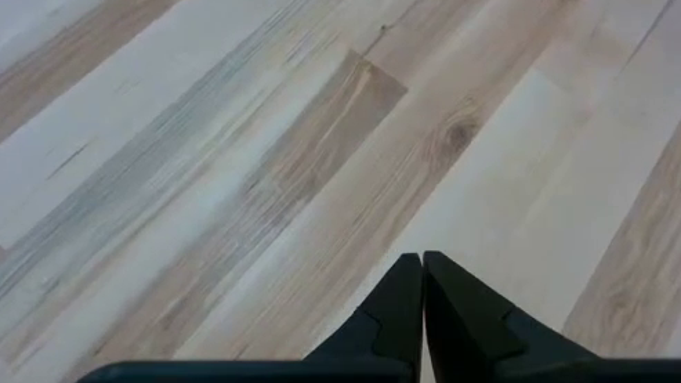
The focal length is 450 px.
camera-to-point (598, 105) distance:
24.2 centimeters
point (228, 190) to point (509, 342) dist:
17.8 centimeters
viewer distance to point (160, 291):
20.4 centimeters
